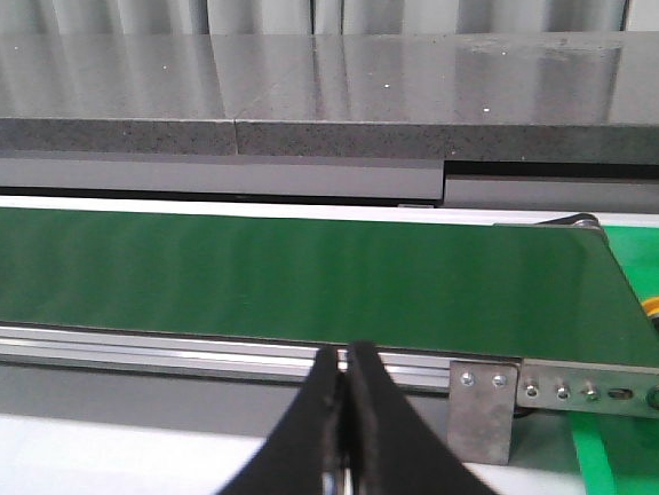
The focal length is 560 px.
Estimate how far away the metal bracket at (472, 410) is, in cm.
28.4
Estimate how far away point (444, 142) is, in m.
0.566
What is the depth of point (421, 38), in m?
1.010
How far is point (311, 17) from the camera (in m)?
1.123
